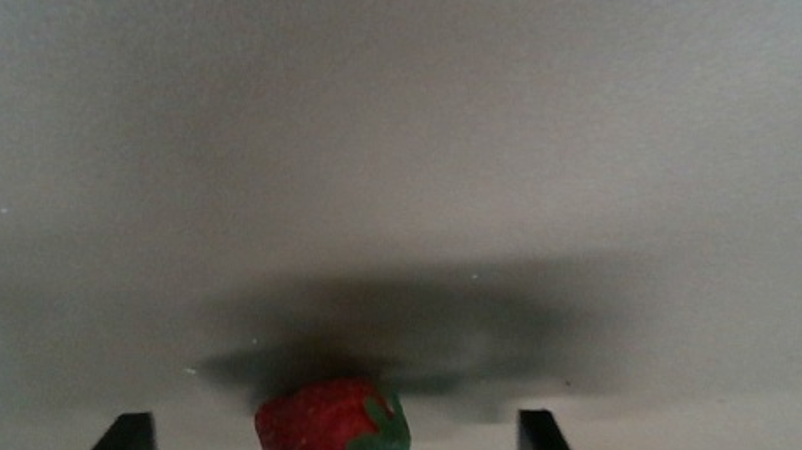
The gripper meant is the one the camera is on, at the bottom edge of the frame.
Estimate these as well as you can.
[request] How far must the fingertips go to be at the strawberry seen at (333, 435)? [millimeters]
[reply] 20
